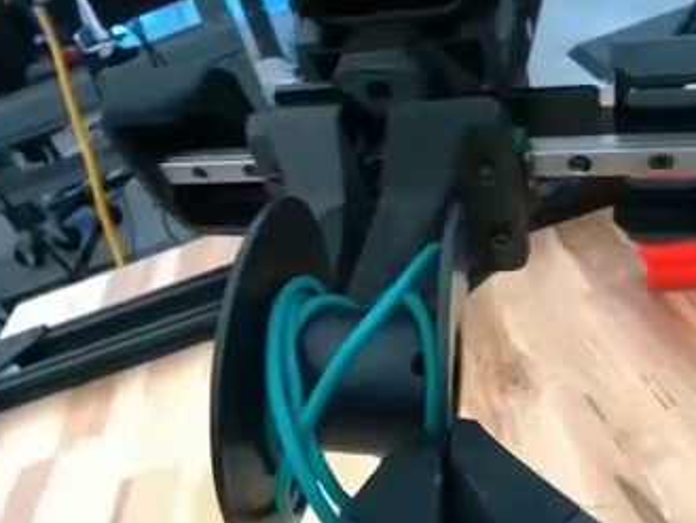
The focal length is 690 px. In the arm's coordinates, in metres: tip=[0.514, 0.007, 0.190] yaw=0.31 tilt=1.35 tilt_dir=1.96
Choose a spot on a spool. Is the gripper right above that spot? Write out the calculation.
Spool: at (377, 352)
Where the gripper would land: below the picture
Error right in the picture ~ -0.008 m
Error up in the picture ~ 0.023 m
Picture right, in the arm's axes = (cos(yaw), sin(yaw)) = (cos(0.31), sin(0.31)) = (0.952, 0.305)
Picture up, in the arm's axes = (-sin(yaw), cos(yaw)) = (-0.305, 0.952)
Move = error right * picture right + error up * picture up = -0.008 * (0.952, 0.305) + 0.023 * (-0.305, 0.952) = (-0.015, 0.019) m
New position = tip + move = (0.514, 0.007) + (-0.015, 0.019) = (0.499, 0.026) m
Length of the move = sqrt((-0.015)**2 + 0.019**2) = 0.024 m
Lined up (within 0.02 m)? 0.024 >= 0.02, so no
